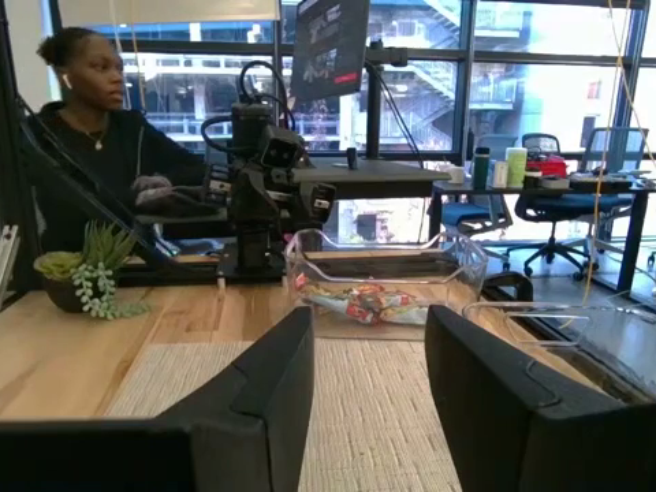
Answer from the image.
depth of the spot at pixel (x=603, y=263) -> 352 centimeters.
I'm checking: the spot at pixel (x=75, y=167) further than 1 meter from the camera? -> No.
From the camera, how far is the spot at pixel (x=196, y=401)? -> 6 centimeters.
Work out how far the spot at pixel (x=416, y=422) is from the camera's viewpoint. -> 41 centimeters.
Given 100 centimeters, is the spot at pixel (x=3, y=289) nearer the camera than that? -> Yes.
